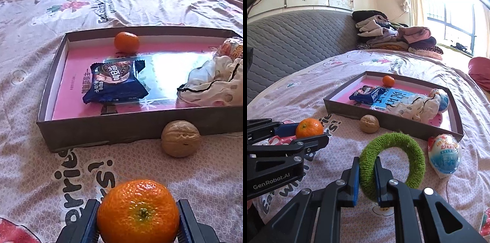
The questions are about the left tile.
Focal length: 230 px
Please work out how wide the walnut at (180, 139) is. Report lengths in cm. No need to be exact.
Looks like 3 cm.
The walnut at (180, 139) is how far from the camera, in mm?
Approximately 185 mm.
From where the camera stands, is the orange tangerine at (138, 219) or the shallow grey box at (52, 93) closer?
The orange tangerine is in front.
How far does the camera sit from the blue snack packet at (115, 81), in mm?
Approximately 233 mm.
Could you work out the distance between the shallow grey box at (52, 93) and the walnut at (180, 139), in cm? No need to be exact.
It's about 15 cm.
